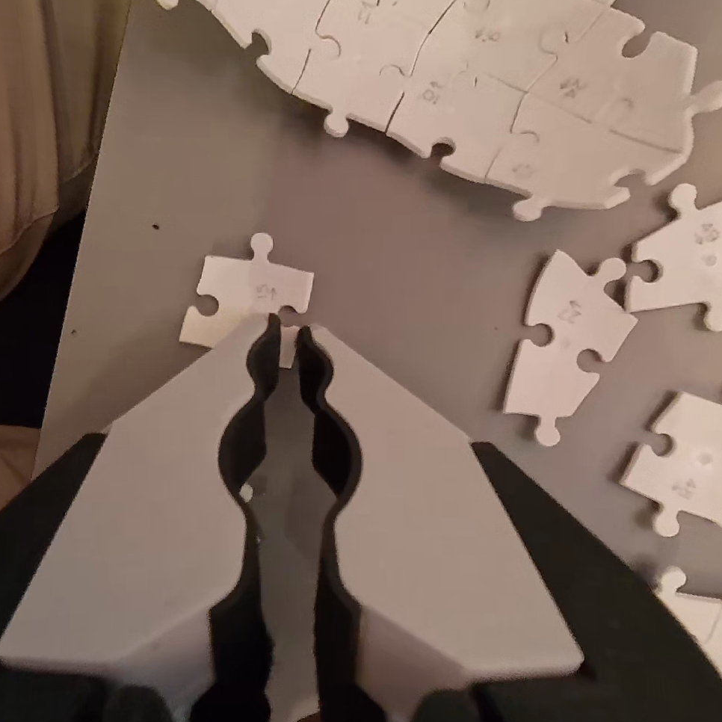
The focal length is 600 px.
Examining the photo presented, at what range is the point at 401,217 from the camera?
0.155 metres

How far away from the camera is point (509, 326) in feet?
0.508

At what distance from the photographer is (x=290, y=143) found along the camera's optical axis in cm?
15.5

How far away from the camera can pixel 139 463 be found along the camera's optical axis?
85 millimetres

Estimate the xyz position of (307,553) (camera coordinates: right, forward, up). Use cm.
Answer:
(-1.5, 15.6, -5.0)

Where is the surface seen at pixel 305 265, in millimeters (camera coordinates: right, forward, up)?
(-16, 156, 25)

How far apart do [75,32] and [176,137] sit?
0.151m

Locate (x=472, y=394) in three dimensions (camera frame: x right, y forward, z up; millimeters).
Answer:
(27, 155, -8)

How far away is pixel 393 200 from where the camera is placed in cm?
15.5

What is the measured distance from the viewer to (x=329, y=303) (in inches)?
6.12

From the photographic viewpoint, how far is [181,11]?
155 mm

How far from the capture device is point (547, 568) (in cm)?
7.7

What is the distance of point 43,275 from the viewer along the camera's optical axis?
321 millimetres
